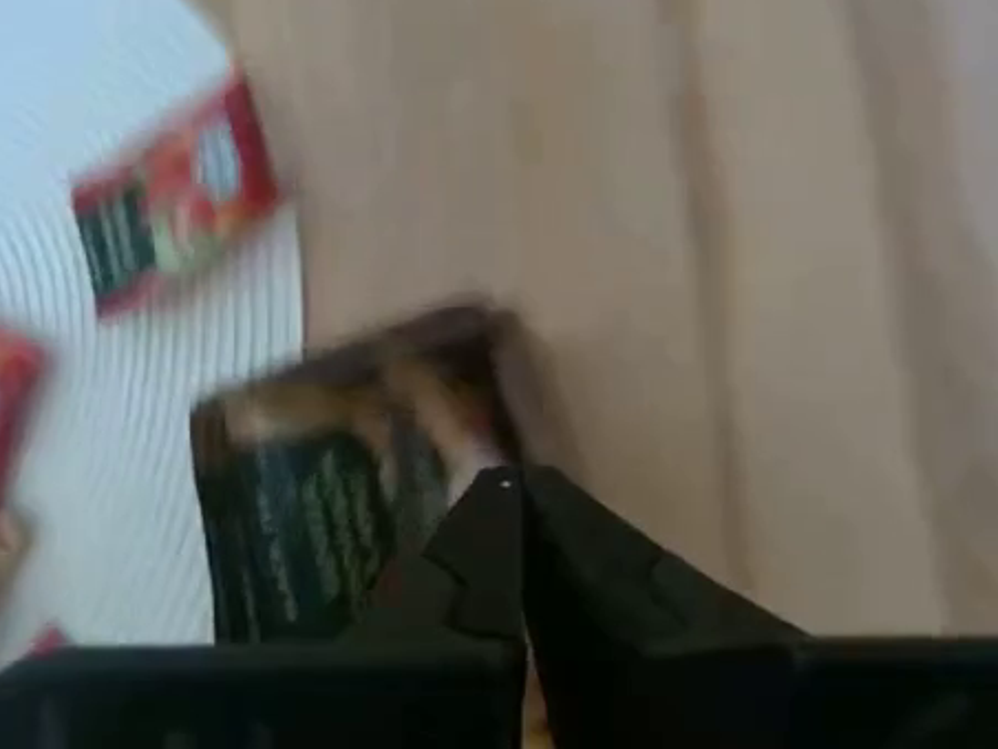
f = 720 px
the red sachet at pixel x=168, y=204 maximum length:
7.2 cm
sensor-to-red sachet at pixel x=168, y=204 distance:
22.7 cm
